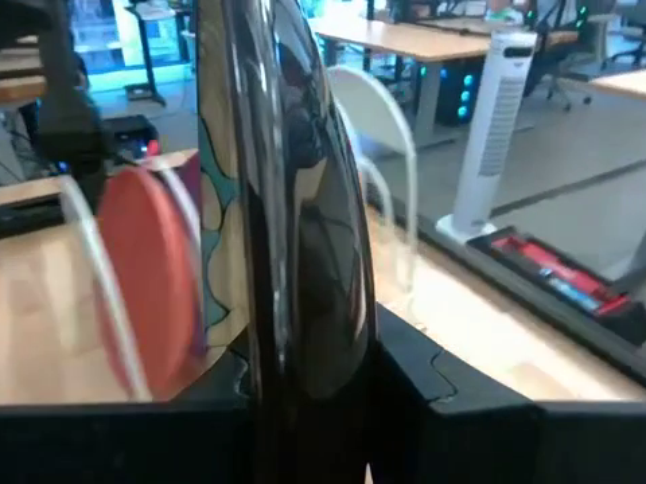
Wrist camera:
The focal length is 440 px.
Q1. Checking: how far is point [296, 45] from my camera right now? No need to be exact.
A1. 8cm or so.

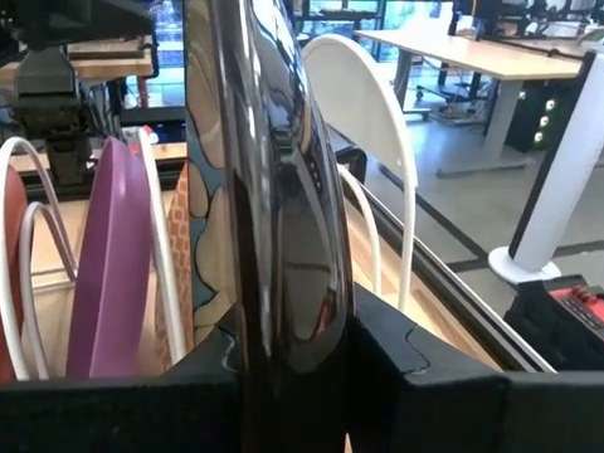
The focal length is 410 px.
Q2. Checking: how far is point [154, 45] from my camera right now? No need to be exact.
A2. 178cm or so.

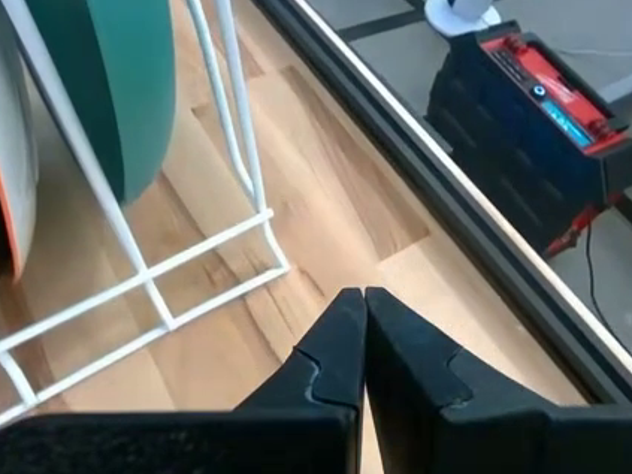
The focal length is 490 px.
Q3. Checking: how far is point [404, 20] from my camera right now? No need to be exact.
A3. 176cm or so.

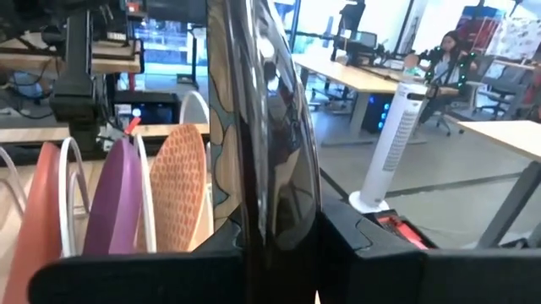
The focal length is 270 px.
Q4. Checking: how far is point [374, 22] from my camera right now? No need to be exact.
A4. 374cm or so.

